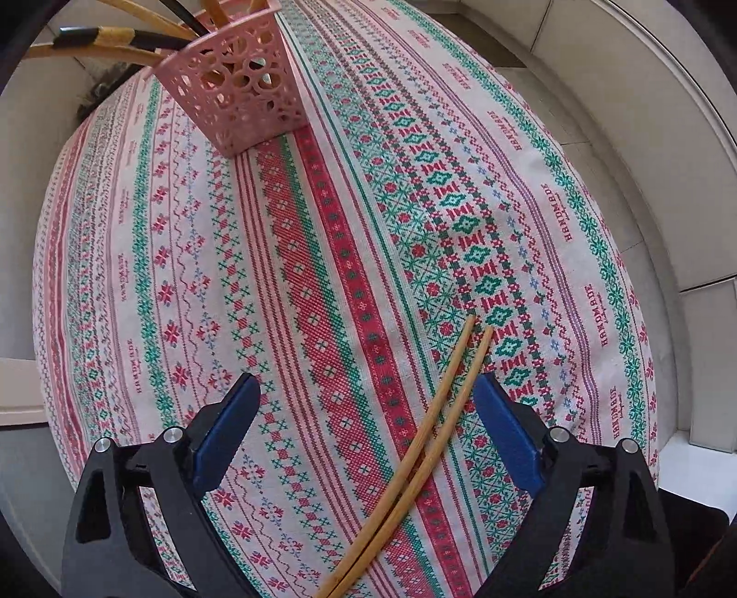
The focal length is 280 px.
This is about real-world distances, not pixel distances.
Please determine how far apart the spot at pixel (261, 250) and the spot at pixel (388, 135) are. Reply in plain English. About 4.3 inches.
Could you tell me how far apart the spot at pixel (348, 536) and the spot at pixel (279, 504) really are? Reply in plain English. That's roughly 1.8 inches.
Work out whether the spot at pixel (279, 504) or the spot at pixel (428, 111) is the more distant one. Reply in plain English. The spot at pixel (428, 111).
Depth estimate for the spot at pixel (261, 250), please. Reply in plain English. The depth is 6.2 inches.
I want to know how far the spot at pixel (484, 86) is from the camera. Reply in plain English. I'd estimate 6.7 inches.
